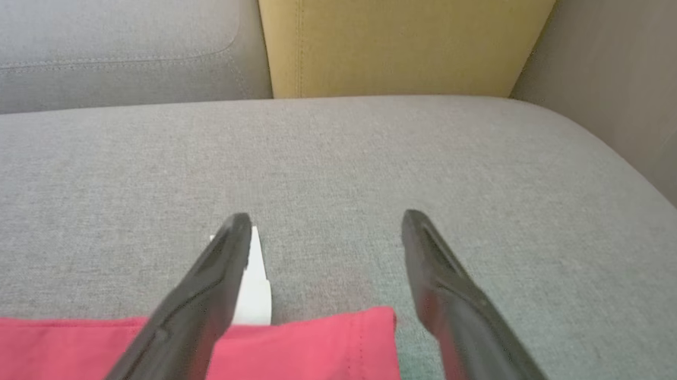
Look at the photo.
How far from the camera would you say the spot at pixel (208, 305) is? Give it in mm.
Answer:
The depth is 76 millimeters.
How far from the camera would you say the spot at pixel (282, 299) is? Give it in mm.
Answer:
The depth is 176 millimeters.
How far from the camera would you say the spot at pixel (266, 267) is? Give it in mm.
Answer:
The depth is 187 millimeters.
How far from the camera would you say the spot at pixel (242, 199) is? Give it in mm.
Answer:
The depth is 218 millimeters.
